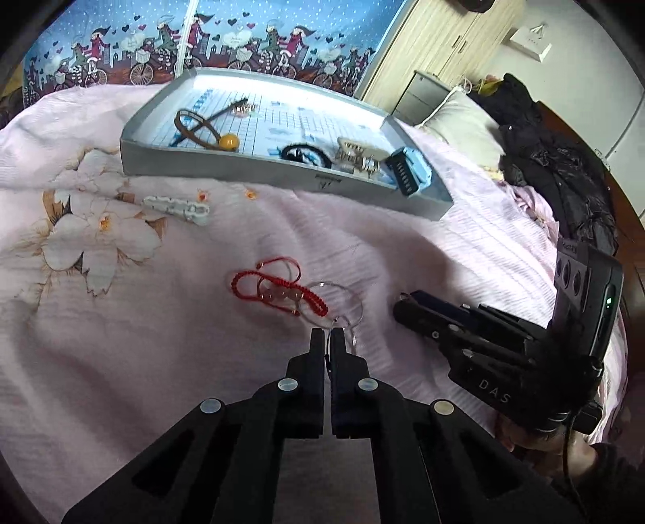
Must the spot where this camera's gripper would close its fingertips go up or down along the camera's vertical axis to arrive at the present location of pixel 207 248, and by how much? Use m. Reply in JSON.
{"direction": "up", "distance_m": 0.050}

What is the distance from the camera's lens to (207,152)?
6.09 inches

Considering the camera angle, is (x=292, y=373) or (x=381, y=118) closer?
(x=292, y=373)

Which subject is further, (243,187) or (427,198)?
(427,198)

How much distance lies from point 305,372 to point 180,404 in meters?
0.067

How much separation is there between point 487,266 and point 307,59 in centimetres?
93.8

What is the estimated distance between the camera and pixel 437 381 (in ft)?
0.499

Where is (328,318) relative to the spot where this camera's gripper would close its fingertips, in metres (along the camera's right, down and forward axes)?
(0.003, -0.005, 0.025)

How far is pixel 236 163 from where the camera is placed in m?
0.169

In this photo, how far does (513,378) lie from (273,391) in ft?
0.393

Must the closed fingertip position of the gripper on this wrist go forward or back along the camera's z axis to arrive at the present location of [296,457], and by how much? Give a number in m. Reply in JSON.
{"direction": "back", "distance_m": 0.038}

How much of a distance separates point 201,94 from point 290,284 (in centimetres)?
31.9

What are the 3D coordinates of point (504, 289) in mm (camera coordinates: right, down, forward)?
(229, 22, 253)

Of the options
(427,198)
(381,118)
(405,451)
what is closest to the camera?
(405,451)

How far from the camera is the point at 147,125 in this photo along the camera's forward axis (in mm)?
169

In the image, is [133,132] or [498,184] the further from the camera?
[498,184]

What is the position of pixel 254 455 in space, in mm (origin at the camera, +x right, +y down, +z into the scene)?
(-17, 45, 47)

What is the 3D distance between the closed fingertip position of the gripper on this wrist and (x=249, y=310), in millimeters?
46

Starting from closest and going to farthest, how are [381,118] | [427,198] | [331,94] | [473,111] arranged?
[427,198], [331,94], [381,118], [473,111]

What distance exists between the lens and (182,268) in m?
0.135

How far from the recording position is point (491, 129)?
0.640 metres

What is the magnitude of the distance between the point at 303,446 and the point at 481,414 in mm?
148

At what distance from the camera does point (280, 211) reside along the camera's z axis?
0.192m

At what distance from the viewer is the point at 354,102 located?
1.154 ft

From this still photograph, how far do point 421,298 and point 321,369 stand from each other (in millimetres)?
117

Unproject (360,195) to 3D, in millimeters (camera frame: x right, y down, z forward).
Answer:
(34, -71, 221)

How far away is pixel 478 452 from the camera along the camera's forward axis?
4.5cm
